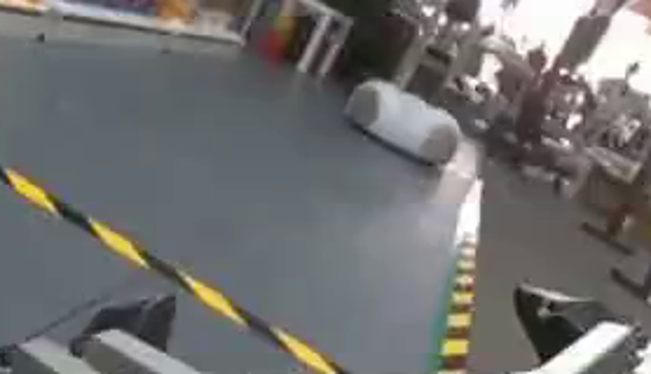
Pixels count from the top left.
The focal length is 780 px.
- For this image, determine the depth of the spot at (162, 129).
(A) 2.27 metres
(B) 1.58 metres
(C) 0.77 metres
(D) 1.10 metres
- A
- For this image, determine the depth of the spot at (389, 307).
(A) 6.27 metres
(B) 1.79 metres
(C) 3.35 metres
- B
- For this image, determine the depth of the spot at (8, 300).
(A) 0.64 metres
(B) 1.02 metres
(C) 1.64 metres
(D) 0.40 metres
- B
